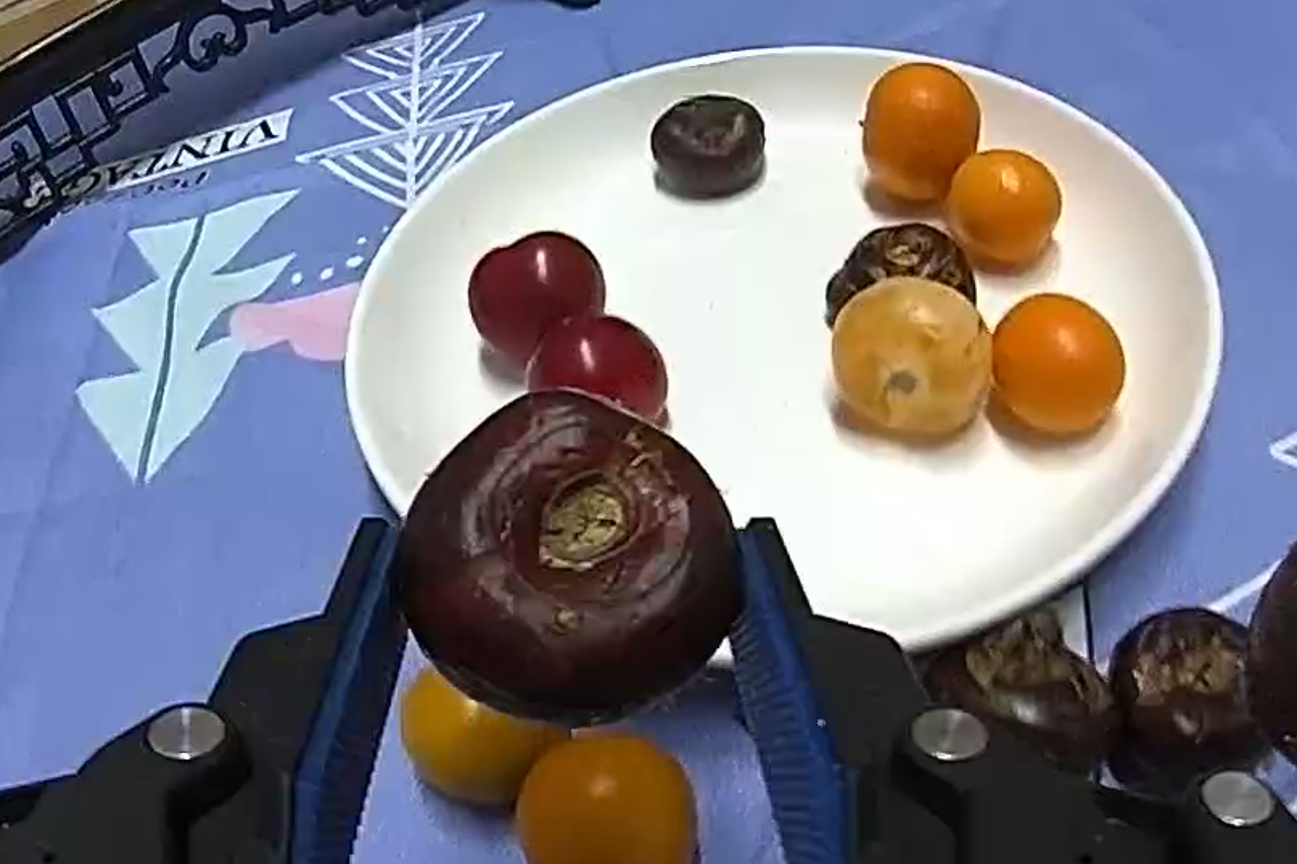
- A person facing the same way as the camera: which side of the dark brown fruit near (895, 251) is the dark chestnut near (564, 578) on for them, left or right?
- Left
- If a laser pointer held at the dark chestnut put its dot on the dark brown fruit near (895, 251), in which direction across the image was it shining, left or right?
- Right
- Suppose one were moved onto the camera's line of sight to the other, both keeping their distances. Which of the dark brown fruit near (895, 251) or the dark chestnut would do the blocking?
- The dark chestnut
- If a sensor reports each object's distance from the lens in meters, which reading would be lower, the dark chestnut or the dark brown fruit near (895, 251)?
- The dark chestnut
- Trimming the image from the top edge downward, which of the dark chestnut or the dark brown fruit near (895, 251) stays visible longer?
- The dark chestnut
